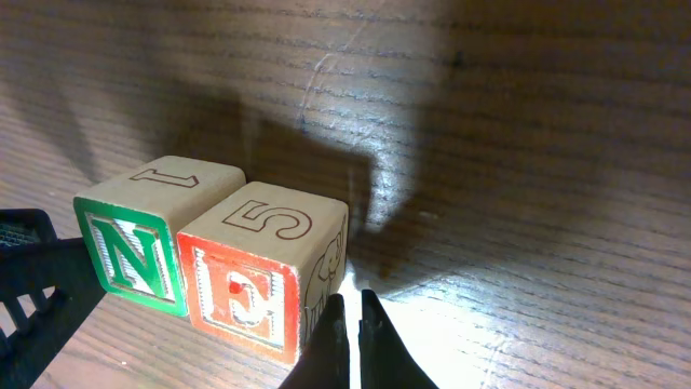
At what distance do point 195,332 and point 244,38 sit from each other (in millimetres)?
116

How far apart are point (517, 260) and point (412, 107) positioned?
0.04 meters

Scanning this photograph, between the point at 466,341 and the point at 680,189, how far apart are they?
0.06m

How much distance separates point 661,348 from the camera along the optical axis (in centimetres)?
8.0

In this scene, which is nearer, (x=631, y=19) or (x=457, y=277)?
(x=631, y=19)

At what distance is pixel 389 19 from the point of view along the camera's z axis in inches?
2.84

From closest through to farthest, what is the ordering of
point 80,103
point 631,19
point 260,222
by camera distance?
point 631,19 < point 260,222 < point 80,103

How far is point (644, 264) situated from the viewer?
0.07m

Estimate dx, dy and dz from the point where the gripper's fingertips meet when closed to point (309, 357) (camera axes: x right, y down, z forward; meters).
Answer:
(-0.006, -0.005, -0.032)

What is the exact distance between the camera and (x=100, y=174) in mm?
123

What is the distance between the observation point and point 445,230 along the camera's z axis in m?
0.09

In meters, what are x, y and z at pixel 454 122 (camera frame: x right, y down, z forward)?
(0.024, -0.015, 0.076)

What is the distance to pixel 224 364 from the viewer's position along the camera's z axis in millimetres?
145

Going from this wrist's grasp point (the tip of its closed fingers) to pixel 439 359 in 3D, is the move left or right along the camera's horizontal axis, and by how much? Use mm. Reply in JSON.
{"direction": "right", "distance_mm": 29}

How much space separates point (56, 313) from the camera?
0.09 metres

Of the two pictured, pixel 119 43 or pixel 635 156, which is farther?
pixel 119 43

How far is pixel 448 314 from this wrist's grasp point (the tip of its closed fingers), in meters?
0.03

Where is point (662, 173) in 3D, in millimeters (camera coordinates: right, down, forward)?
(62, -4, 67)

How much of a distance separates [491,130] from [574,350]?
6.2cm

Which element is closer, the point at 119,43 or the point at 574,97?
the point at 574,97

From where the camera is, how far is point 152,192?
0.08 m

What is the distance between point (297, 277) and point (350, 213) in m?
0.03

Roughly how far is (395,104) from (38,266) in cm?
9.2

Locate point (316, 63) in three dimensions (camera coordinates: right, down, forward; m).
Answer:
(-0.006, -0.030, 0.081)

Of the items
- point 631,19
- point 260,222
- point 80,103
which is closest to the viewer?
point 631,19

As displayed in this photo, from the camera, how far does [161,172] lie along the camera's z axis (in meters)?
0.09

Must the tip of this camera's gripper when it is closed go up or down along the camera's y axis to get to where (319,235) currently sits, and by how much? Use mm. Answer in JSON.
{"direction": "up", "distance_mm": 25}
